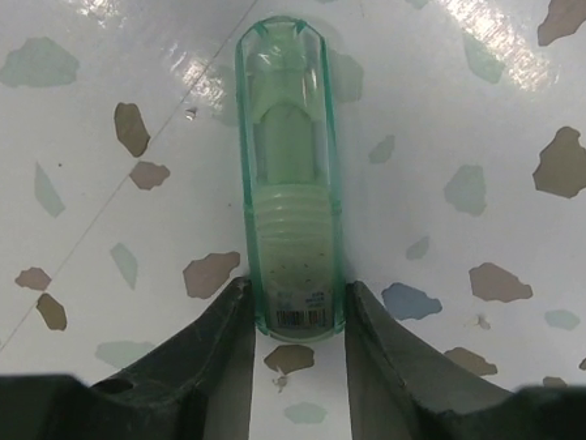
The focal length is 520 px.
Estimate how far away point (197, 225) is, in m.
0.143
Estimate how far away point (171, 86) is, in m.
0.125
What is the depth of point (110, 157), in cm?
13.4
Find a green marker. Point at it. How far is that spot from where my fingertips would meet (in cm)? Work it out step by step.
Where the fingertips would meet: pixel (300, 291), depth ≈ 14.9 cm
Green marker: pixel (285, 97), depth ≈ 12.1 cm
Forward = object depth - fingertip depth = 12.1 - 14.9 = -2.8 cm
Right of the fingertips ≈ -0.3 cm
Down from the fingertips ≈ -4.9 cm
Straight-line distance = √(forward² + right² + down²) = √((-2.8)² + (-0.3)² + (-4.9)²) = 5.7 cm
